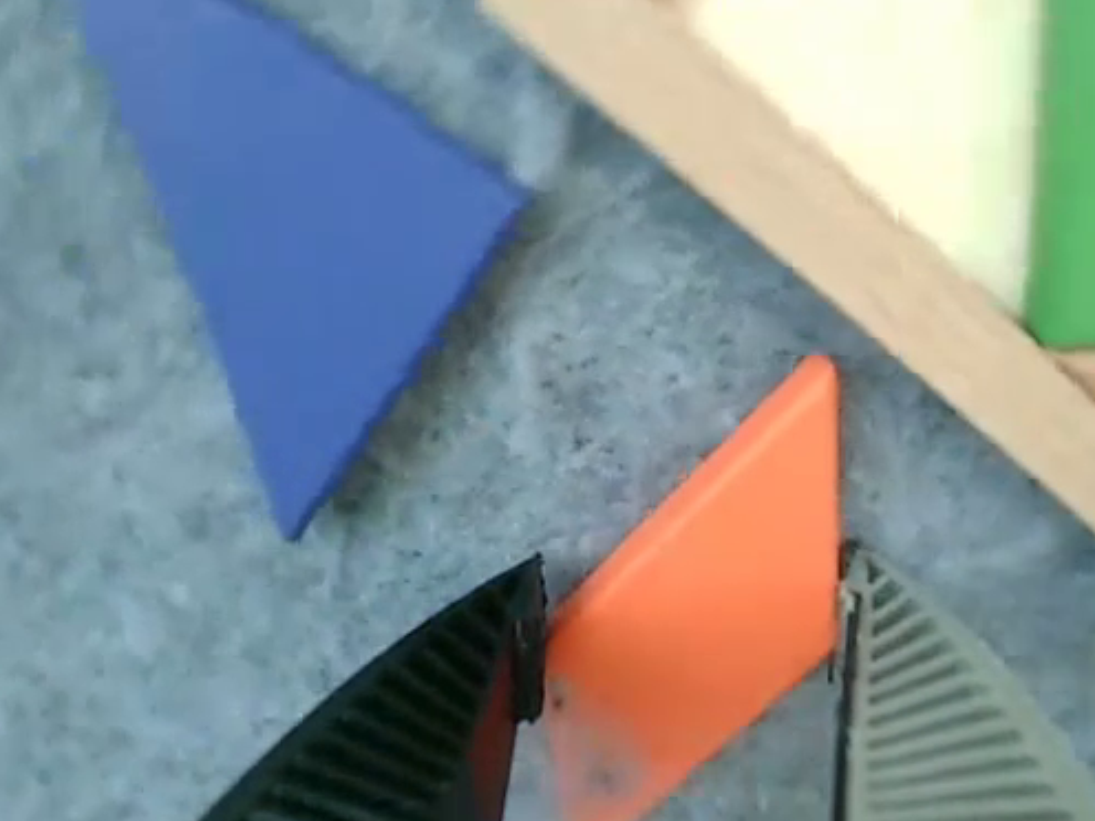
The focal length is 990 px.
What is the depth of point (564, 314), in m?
0.105
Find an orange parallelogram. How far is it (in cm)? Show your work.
Position in the image: (707, 619)
Edge pixels: (629, 538), (782, 691)
Apparent size = sqrt((782 - 629)**2 + (691 - 538)**2) = 216 px
Actual size ~ 2.6 cm
Depth = focal length * actual size / apparent size = 990 * 2.6 / 216 = 11.9 cm
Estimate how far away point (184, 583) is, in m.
0.120
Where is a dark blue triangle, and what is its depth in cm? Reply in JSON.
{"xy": [334, 224], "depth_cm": 9.4}
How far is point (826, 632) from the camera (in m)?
0.114
